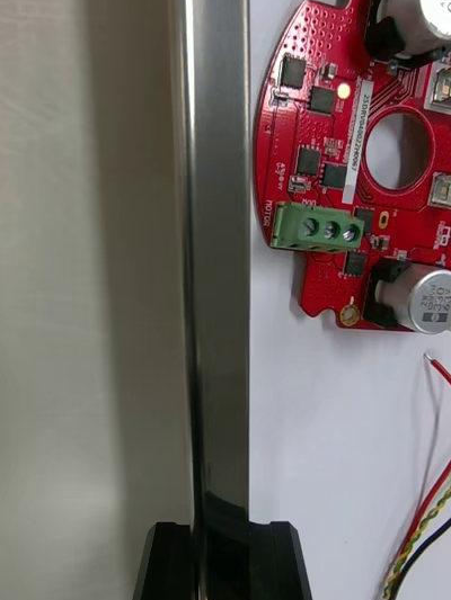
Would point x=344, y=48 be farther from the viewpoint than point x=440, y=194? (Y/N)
N
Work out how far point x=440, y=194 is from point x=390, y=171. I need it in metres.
0.021
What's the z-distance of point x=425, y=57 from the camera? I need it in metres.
0.123
